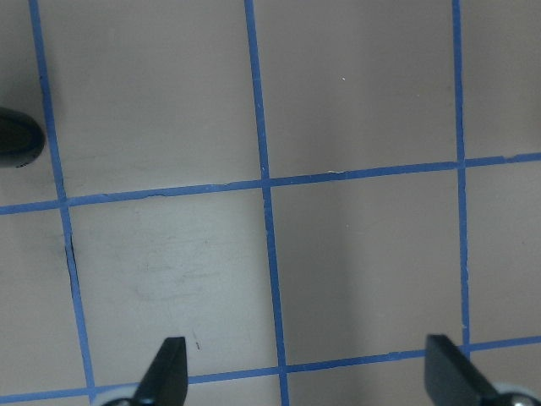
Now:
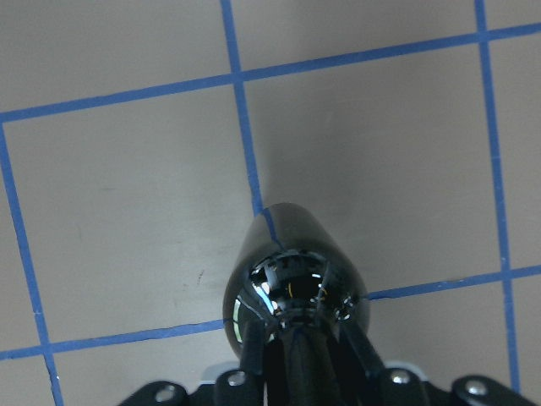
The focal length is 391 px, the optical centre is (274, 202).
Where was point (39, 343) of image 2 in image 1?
out of view
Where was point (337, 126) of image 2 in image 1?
[119, 40]
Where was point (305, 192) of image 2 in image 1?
[90, 96]
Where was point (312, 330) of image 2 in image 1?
out of view
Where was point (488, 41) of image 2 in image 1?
out of view
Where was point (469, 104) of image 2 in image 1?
[235, 30]
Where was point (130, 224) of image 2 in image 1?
out of view
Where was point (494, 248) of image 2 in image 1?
[255, 159]
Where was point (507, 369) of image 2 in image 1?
[267, 267]
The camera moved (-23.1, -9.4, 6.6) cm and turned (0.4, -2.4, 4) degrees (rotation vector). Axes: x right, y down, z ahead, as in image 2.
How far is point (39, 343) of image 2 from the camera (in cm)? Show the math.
In image 1: out of view, so can't triangulate
Estimated depth: about 40.7 cm
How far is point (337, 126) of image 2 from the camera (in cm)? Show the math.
In image 1: (119, 40)
Lens distortion: small
Without the rotation = (119, 40) rotated by (-0.4, 2.4, -4) degrees = (127, 56)
Parallax in x = 127 - 337 = -210 px
Pixels from centre = 127 - 274 = -147 px
Depth = (focal length * move right - pixels from centre * move ahead) / parallax = (391 * (-23.1) - (-147) * 6.6) / (-210) = (-9032.1 - (-970.2)) / (-210) = -8061.9 / (-210) = 38.4 cm
